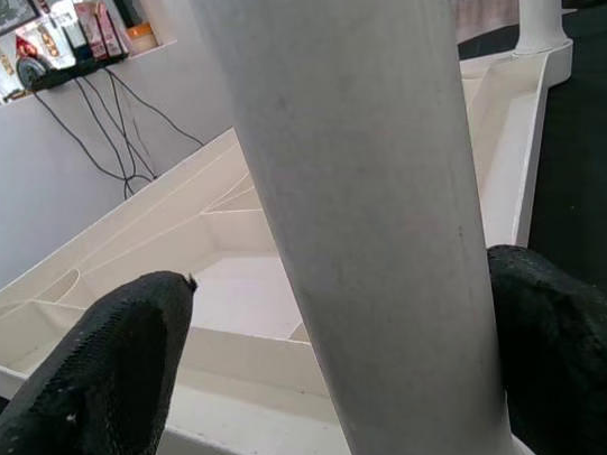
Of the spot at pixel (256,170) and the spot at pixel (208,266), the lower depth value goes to the spot at pixel (256,170).
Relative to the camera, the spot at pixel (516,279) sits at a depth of 77 millimetres.
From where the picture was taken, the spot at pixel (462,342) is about 72 millimetres away.
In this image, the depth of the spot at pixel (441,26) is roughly 62 millimetres.
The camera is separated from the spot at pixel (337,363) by 79 millimetres.
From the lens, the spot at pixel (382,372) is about 75 millimetres away.
